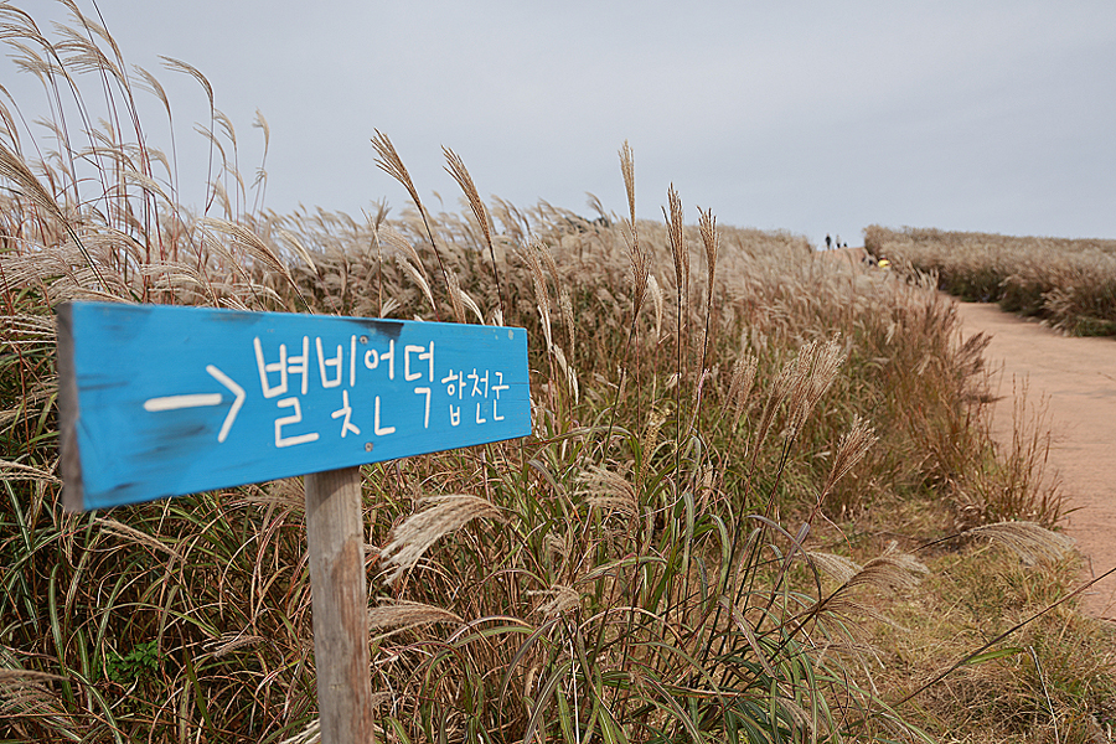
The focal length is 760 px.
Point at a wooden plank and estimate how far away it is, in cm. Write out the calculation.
Pixel: (267, 396)
Opposite edges: (62, 407), (527, 381)
Apparent span = √((527 - 62)² + (407 - 381)²) = 466 px
Actual span ≈ 57.2 cm
Distance from the camera = focal length · actual span / apparent span = 760 · 57.2 / 466 = 93.3 cm
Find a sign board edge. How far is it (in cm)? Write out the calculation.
Pixel: (68, 414)
Opposite edges: (63, 303), (73, 511)
Apparent span = √((73 - 63)² + (511 - 303)²) = 208 px
Actual span ≈ 21.0 cm
Distance from the camera = focal length · actual span / apparent span = 760 · 21.0 / 208 = 76.7 cm
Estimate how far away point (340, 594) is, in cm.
109.3
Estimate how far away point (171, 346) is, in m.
0.85
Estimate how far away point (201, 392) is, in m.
0.88
